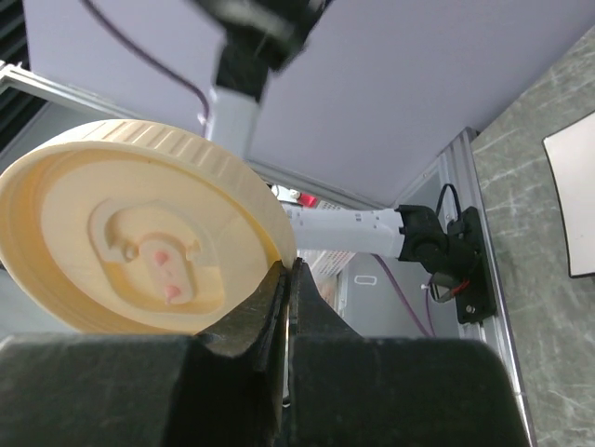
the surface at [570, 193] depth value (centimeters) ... 45.4
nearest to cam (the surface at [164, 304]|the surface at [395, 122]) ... surface at [164, 304]
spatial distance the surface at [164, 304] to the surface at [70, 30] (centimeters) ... 73.1
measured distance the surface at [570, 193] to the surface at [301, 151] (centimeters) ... 53.3
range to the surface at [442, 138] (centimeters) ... 77.0
